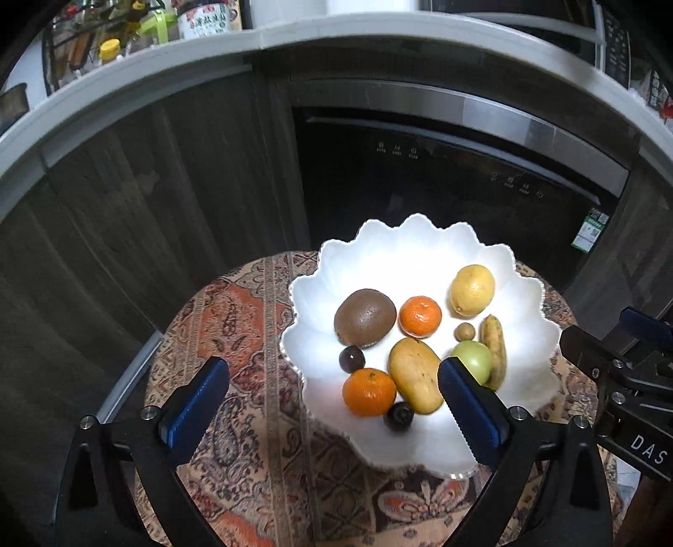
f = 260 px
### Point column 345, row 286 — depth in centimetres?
approximately 28.9cm

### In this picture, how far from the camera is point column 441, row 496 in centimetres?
approximately 16.6cm

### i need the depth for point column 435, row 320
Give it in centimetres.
approximately 25.4cm

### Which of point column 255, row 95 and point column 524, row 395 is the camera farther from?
point column 255, row 95

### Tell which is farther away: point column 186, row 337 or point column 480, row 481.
point column 186, row 337

